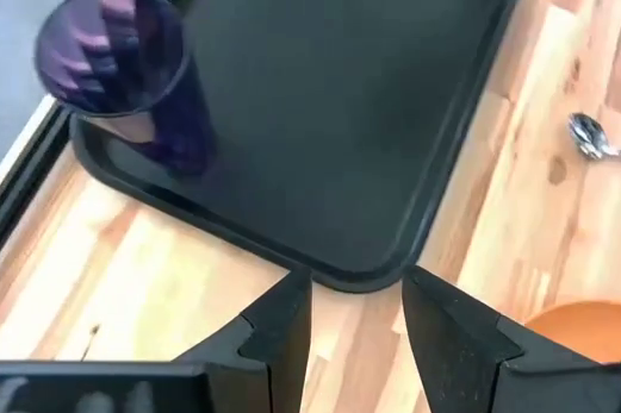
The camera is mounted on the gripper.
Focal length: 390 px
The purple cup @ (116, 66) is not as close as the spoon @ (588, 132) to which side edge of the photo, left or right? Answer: Right.
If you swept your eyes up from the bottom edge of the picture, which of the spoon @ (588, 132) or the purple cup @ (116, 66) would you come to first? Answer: The spoon.
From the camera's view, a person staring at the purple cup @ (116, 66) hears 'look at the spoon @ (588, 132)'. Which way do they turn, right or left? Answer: Right.
